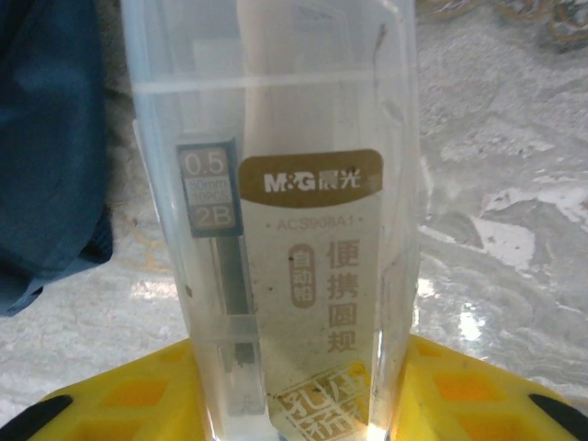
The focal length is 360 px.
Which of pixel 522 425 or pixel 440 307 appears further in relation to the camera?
pixel 440 307

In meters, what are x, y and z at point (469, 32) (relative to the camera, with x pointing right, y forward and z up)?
(0.073, 0.149, 0.079)

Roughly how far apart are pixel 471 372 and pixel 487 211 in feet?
0.385

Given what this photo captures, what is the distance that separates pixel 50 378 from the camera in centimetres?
22.9

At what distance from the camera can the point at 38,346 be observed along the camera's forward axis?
0.223 meters

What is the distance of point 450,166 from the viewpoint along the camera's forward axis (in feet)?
0.541

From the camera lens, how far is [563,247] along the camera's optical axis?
169 mm

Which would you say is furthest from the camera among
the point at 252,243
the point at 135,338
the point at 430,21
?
the point at 135,338

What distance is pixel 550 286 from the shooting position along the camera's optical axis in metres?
0.175

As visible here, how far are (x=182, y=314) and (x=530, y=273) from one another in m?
0.184

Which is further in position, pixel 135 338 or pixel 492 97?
pixel 135 338

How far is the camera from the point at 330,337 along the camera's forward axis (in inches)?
2.51

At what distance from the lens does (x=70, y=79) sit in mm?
163

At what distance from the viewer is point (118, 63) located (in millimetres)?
169

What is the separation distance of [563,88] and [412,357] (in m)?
0.144

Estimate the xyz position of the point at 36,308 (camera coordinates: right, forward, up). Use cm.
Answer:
(-15.7, 21.5, -5.3)

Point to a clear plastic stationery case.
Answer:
[276, 230]

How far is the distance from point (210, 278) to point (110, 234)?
0.520 ft
